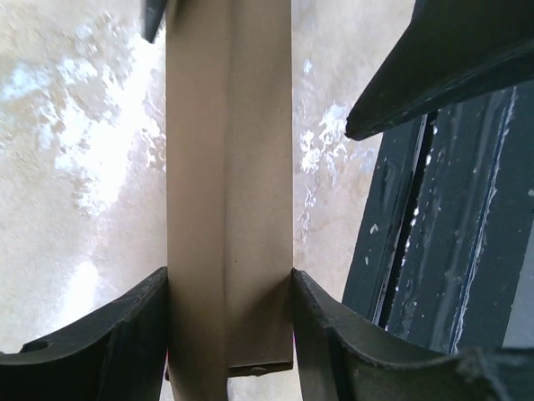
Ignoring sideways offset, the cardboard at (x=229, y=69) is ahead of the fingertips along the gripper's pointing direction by 42 millimetres.
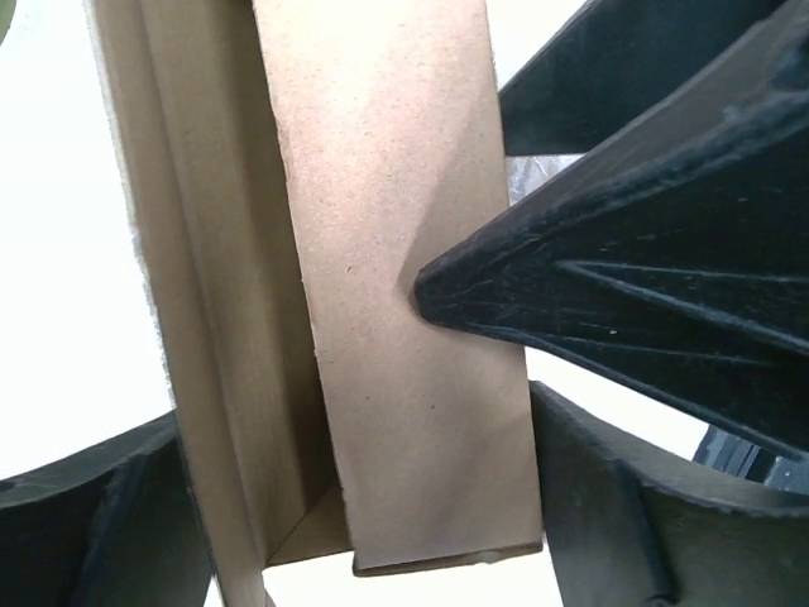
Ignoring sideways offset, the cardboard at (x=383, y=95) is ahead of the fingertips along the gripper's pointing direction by 23 millimetres.
